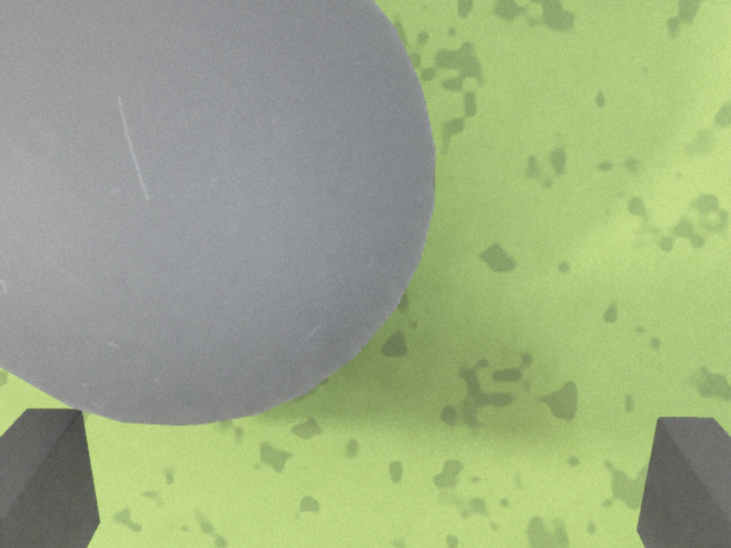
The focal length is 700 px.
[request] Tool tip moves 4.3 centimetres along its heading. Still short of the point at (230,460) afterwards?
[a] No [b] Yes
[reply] a
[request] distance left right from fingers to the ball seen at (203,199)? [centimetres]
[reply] Left by 1.6 centimetres.
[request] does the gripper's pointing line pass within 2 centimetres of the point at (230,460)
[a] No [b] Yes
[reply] a
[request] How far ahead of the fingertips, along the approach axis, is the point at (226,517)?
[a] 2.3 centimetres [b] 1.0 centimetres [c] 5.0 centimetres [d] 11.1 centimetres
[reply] a
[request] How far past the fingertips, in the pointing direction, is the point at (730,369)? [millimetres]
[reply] 21 millimetres.
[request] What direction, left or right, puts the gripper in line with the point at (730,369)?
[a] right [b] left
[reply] a
